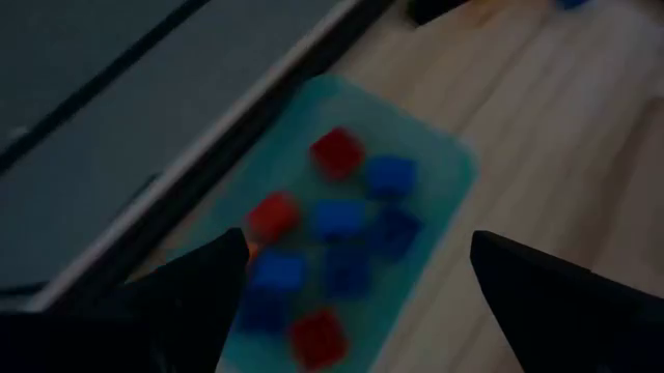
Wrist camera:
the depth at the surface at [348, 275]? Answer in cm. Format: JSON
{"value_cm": 23.2}
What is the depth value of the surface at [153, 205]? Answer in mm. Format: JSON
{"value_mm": 251}
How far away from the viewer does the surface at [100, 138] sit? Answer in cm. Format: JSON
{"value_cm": 121.4}
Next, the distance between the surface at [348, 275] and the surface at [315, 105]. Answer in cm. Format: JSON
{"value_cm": 15.0}
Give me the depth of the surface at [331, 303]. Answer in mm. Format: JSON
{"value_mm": 236}
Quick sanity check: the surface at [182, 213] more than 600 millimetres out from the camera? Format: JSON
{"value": false}
